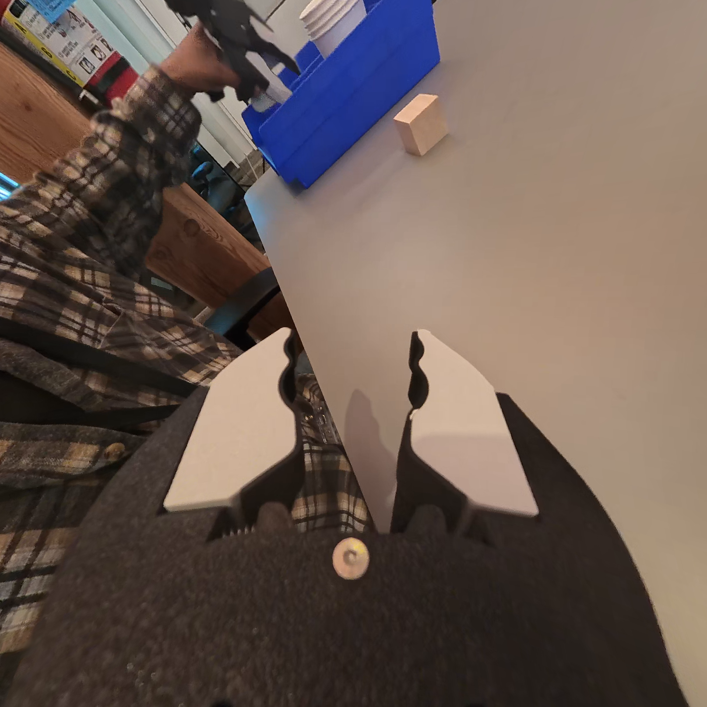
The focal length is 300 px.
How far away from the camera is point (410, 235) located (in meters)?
0.289

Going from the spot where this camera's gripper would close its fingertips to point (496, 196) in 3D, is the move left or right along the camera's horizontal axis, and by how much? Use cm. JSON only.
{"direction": "right", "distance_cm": 12.2}

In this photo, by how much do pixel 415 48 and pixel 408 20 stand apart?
0.030 metres

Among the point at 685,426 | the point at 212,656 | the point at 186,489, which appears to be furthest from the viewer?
the point at 685,426

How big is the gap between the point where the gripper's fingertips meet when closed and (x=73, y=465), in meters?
0.195

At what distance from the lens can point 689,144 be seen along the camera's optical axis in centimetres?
18.5

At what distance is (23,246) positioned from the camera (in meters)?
0.276

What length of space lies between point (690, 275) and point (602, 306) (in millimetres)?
39

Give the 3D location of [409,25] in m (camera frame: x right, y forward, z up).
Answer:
(0.073, 0.384, 0.425)

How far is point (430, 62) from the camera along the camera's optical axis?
16.74 inches

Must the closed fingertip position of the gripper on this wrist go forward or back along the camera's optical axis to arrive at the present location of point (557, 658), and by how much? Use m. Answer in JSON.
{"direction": "back", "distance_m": 0.104}

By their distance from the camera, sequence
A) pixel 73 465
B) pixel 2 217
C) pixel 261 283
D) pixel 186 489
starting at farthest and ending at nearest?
pixel 261 283 → pixel 2 217 → pixel 73 465 → pixel 186 489

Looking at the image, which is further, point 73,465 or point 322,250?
point 322,250

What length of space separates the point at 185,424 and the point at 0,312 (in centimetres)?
25.3

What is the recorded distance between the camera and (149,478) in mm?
65

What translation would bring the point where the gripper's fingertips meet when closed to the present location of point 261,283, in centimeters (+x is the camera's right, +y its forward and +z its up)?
(-16.0, 37.4, 11.3)

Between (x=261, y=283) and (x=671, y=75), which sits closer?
(x=671, y=75)

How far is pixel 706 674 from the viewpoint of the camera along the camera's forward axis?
0.328 feet

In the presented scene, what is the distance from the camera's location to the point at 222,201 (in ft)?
6.863

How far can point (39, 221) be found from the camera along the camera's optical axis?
1.069 ft

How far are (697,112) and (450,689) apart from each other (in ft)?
1.075

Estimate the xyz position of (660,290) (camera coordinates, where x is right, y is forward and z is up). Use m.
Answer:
(0.163, 0.158, 0.034)

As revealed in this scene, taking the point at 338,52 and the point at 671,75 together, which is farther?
the point at 338,52

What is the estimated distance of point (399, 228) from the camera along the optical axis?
30.4cm

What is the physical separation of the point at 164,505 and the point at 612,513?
0.171 metres

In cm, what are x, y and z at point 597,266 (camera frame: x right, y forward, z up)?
(14.9, 18.1, 5.3)

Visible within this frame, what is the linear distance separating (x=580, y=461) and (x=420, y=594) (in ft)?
0.460
